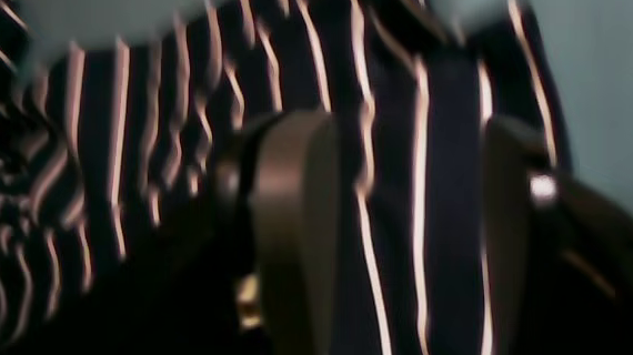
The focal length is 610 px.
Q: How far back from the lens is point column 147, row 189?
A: 356 mm
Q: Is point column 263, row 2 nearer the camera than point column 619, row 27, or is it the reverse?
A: point column 619, row 27
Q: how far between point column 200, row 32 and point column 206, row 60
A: 18 mm
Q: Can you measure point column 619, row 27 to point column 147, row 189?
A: 257 mm
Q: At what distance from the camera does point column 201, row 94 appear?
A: 343 mm
